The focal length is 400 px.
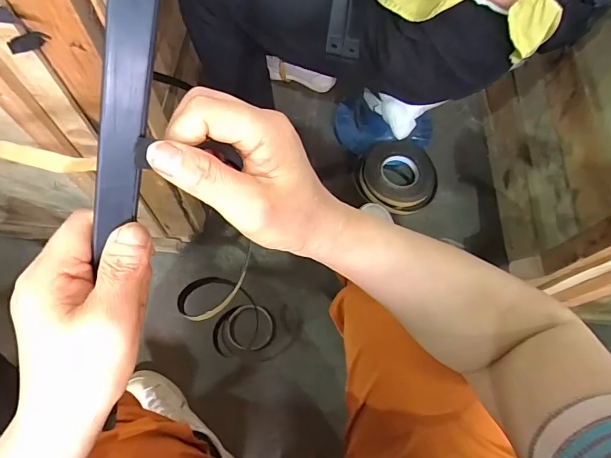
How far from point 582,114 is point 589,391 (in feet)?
1.842

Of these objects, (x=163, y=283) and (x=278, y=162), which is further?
(x=163, y=283)

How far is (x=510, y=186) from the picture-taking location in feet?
2.702

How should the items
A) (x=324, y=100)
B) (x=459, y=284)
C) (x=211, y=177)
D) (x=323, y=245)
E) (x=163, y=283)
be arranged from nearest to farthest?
(x=211, y=177) < (x=323, y=245) < (x=459, y=284) < (x=163, y=283) < (x=324, y=100)

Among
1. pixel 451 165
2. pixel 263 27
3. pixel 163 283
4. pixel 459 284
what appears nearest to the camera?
pixel 459 284

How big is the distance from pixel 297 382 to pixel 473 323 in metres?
0.519

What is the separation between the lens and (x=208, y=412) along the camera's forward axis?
0.671 metres

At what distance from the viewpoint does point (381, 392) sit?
13.92 inches

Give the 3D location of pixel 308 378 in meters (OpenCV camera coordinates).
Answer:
(0.006, 0.273, 0.726)

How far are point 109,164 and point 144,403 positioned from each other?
1.825 ft

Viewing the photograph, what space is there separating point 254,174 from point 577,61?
69.6cm

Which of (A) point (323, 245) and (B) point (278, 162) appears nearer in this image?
(B) point (278, 162)

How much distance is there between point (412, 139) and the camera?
0.947 m

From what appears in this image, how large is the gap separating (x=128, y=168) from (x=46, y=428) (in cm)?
12.9

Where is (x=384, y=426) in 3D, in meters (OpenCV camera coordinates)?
(0.072, 0.179, 0.361)

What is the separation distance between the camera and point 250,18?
20.84 inches

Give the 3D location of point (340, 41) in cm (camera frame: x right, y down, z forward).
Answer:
(4.2, -22.3, 47.0)

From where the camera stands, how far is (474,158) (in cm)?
91.7

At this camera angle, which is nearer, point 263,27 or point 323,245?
point 323,245

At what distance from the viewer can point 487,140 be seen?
90.5 cm

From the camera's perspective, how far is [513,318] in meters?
0.274

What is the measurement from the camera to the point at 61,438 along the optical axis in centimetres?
18.7
